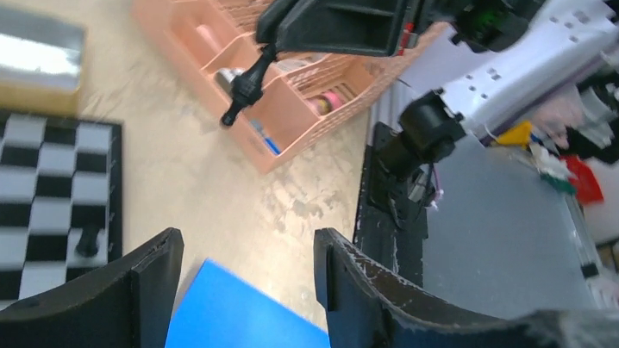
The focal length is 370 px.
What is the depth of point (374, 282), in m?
0.090
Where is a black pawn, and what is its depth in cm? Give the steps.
Position in the image: (87, 248)
Edges: (84, 257), (96, 226)
Size in the image = √((96 − 84)² + (257 − 226)²) = 33 px
True size ≈ 2.9 cm
Distance from the camera = focal length × true size ÷ size in the image = 370 × 2.9 ÷ 33 = 32.5 cm
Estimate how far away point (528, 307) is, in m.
0.584
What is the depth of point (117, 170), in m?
0.393
